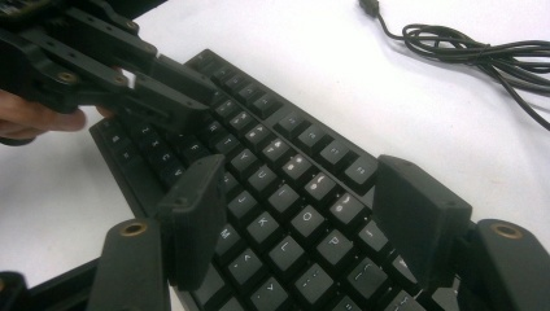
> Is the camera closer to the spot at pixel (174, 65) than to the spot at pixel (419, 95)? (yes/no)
Yes.
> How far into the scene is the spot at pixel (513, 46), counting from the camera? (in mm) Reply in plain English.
Close to 193 mm.
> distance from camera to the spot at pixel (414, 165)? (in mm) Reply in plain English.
Roughly 90 mm from the viewpoint.
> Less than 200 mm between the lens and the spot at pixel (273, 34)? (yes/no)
No.
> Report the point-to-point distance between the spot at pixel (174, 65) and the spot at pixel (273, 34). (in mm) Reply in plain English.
That's roughly 148 mm.
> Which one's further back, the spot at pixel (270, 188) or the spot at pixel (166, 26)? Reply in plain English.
The spot at pixel (166, 26) lies farther out.
